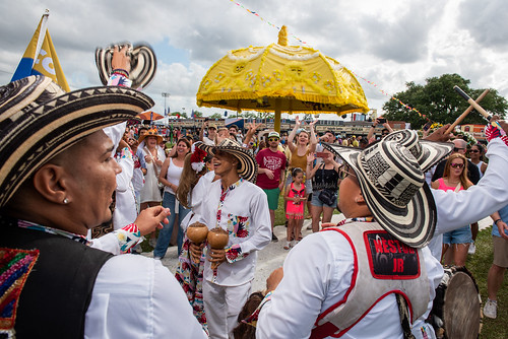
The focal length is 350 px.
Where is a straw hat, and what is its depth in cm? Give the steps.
Pixel: (397, 185)
Edge pixels: (375, 143), (428, 242)
Span in the image = √((428 − 375)² + (242 − 143)²) = 112 px
True span ≈ 30.7 cm
Depth = focal length × true span / span in the image = 350 × 30.7 / 112 = 95.9 cm
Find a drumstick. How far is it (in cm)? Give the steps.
Pixel: (466, 112)
Edge pixels: (445, 133), (489, 89)
Span in the image = √((489 − 445)² + (133 − 89)²) = 62 px
True span ≈ 25.5 cm
Depth = focal length × true span / span in the image = 350 × 25.5 / 62 = 144.0 cm
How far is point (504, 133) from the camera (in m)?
1.181
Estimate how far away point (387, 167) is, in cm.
92.8
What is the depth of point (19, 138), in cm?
62.5
